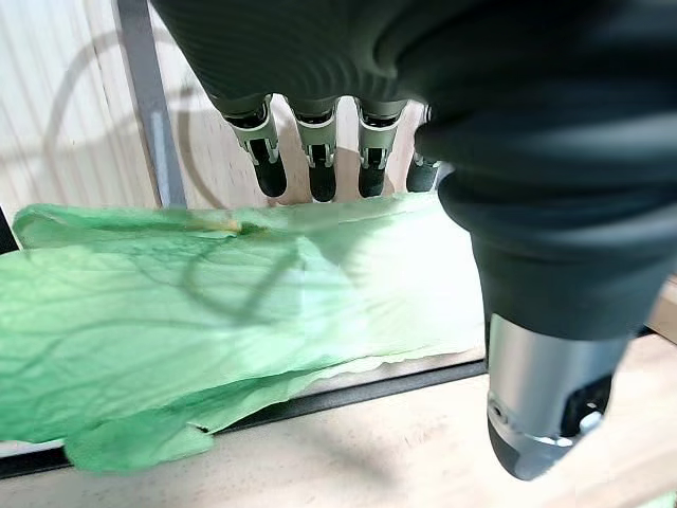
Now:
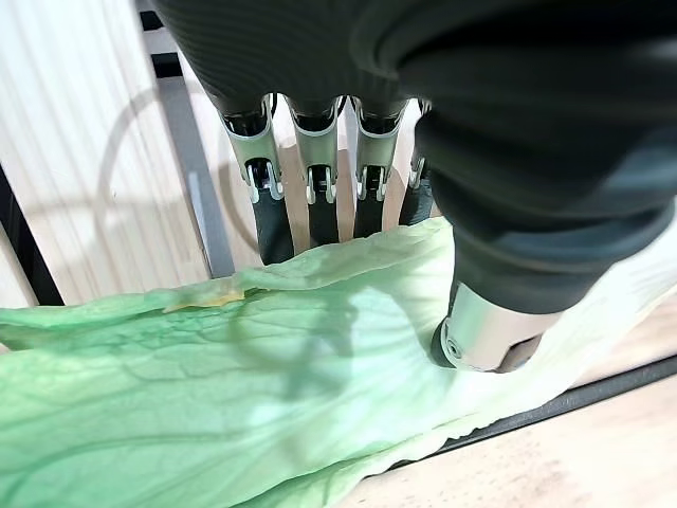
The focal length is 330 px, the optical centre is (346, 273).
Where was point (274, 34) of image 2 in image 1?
on the gripper
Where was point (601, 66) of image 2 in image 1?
on the gripper
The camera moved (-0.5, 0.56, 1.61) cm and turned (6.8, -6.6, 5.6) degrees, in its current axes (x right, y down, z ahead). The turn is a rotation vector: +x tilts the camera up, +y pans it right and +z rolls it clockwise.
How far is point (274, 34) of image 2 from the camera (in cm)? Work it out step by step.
In image 1: it moves with the camera, so can't triangulate
Estimated depth ≈ 6.0 cm
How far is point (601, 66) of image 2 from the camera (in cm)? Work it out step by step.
In image 1: it moves with the camera, so can't triangulate
Estimated depth ≈ 3.8 cm
